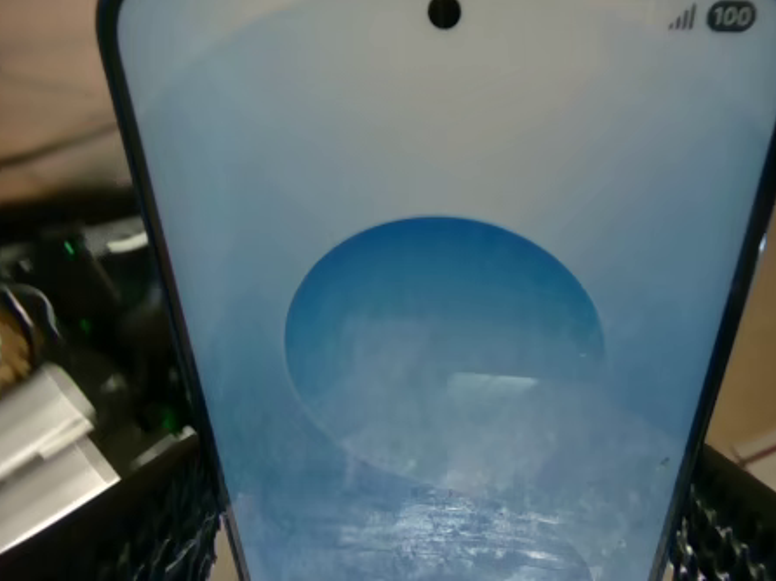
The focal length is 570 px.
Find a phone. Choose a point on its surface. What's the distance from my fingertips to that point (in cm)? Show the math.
Where the fingertips would meet: at (445, 468), depth ≈ 9.5 cm
Phone: at (456, 146), depth ≈ 6.8 cm
Ahead = object depth − fingertip depth = 6.8 − 9.5 = -2.7 cm
Right of the fingertips ≈ 0.2 cm
Down from the fingertips ≈ -4.8 cm
Straight-line distance = √(ahead² + right² + down²) = √((-2.7)² + 0.2² + (-4.8)²) = 5.5 cm
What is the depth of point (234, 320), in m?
0.079
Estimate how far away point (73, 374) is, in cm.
42.0
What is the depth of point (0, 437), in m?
0.427
